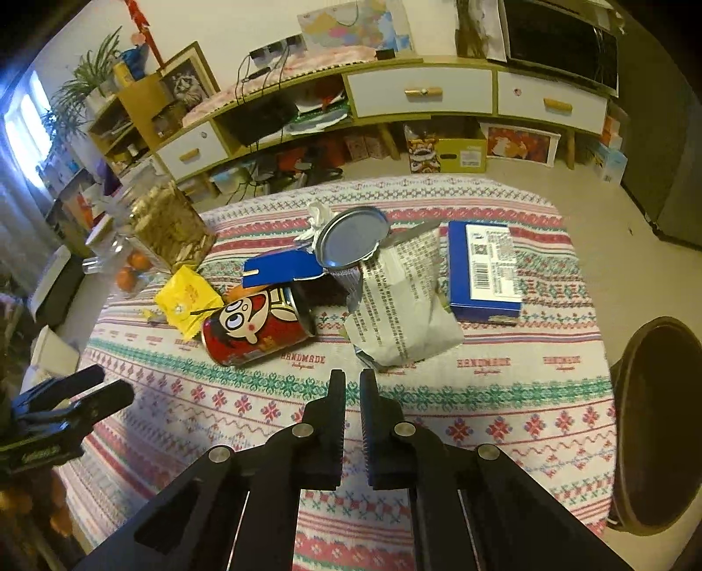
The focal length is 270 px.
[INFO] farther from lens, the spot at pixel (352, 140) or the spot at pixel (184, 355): The spot at pixel (352, 140).
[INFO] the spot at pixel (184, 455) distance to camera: 184 millimeters.
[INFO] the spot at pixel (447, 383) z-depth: 175 millimeters.
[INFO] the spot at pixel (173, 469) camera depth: 176 millimeters.
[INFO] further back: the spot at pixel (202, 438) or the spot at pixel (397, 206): The spot at pixel (397, 206).
